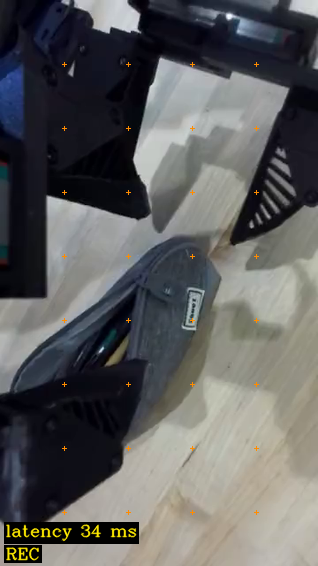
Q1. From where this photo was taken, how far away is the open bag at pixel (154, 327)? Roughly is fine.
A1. I'd say 249 millimetres.

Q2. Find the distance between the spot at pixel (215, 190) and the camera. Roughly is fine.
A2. About 333 millimetres.

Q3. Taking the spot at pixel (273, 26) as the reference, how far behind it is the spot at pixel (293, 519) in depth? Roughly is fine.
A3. 102 millimetres more distance.

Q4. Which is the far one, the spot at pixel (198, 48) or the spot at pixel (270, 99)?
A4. The spot at pixel (270, 99) is the farther one.

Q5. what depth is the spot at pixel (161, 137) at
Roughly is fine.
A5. The depth is 361 millimetres.

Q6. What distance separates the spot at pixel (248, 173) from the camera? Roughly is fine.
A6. Looks like 324 millimetres.

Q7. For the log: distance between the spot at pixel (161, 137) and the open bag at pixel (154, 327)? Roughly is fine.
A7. That's roughly 228 millimetres.

